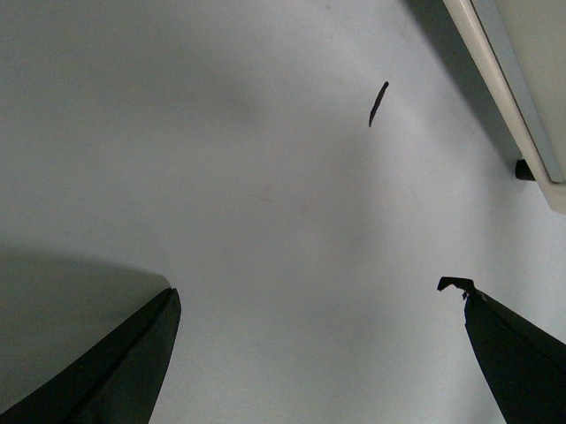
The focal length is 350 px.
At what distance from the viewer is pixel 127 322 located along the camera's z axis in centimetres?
8.1

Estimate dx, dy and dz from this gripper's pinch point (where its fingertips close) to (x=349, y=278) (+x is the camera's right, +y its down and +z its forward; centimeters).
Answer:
(2.0, 0.5, 5.1)

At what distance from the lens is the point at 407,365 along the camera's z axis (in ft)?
0.65

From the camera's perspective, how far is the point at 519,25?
0.12 meters

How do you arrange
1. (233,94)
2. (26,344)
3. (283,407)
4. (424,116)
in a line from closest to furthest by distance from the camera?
1. (26,344)
2. (233,94)
3. (283,407)
4. (424,116)

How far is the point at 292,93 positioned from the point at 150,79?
0.05m

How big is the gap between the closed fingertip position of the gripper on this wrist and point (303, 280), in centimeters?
3.2

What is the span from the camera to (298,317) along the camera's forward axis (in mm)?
135

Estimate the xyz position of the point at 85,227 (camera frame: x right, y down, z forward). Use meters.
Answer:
(-0.047, 0.002, 0.084)

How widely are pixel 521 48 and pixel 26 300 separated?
0.18m

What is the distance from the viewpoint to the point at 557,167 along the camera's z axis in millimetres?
201

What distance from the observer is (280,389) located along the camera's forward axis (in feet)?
0.44

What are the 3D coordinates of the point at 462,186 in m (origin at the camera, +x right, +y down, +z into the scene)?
(0.110, -0.018, 0.214)

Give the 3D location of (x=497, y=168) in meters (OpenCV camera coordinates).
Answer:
(0.150, -0.034, 0.245)

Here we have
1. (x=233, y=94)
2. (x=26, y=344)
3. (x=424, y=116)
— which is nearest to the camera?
(x=26, y=344)

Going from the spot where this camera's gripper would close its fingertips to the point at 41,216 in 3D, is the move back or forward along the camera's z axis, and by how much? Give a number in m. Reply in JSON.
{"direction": "back", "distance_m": 0.023}

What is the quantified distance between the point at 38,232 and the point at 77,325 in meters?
0.03

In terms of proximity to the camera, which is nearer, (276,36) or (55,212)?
(55,212)

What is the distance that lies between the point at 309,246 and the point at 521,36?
0.358 ft

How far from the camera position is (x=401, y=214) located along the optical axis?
0.17 metres

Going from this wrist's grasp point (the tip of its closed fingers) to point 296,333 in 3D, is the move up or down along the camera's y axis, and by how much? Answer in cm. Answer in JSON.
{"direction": "down", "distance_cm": 2.3}

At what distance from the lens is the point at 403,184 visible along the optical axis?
17.0 centimetres

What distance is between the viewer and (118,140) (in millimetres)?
86

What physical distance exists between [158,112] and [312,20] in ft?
0.21

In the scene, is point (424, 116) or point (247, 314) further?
point (424, 116)

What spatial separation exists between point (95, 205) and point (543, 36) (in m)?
0.16
